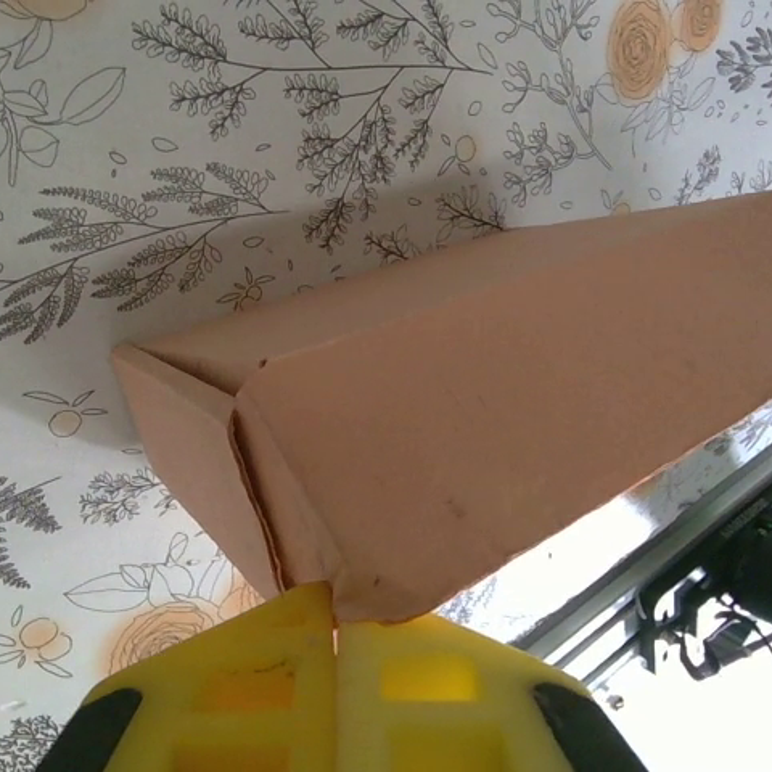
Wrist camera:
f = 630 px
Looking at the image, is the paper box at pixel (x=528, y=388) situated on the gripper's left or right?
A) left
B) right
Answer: B
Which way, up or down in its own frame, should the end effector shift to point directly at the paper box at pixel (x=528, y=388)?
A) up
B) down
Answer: A
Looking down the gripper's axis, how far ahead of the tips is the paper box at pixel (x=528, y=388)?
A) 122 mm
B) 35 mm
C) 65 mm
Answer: B
